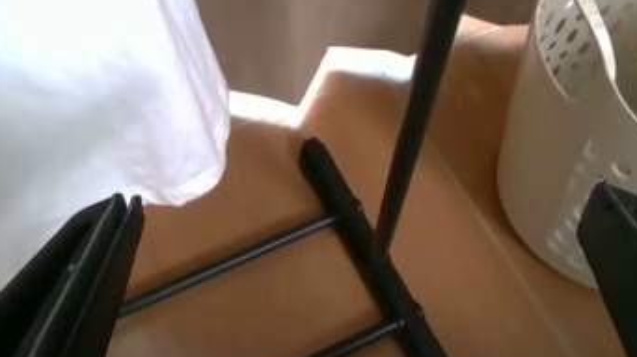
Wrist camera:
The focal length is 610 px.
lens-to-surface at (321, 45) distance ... 860 mm
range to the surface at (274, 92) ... 871 mm
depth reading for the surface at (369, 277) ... 782 mm
